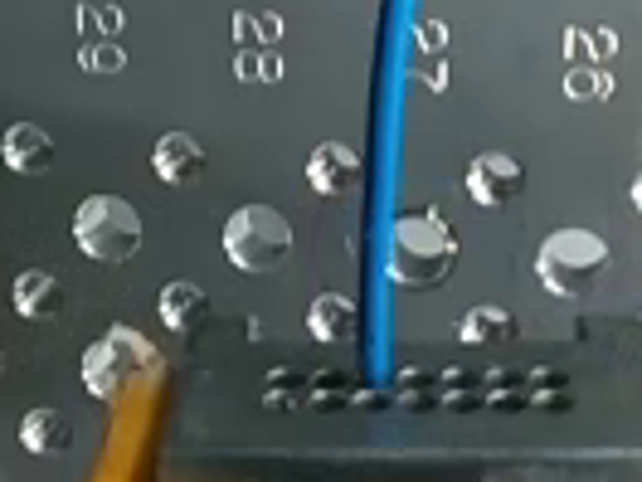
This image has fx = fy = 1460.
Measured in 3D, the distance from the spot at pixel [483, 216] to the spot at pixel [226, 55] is 37 millimeters.
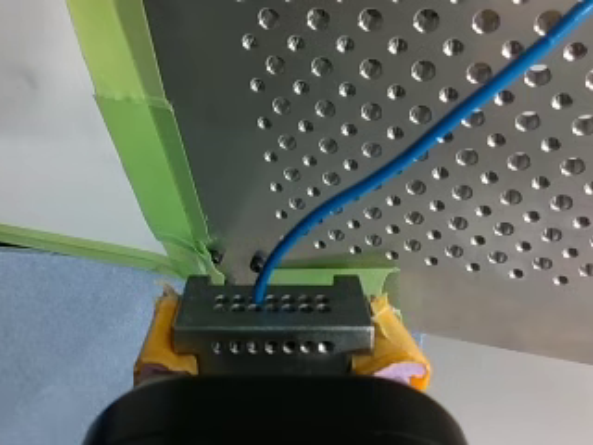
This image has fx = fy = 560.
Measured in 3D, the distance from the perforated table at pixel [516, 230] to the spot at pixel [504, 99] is 70 millimeters.
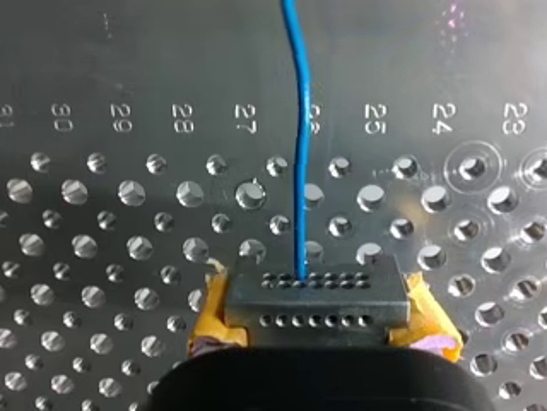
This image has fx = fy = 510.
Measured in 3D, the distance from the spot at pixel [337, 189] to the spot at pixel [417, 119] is 33 millimeters.
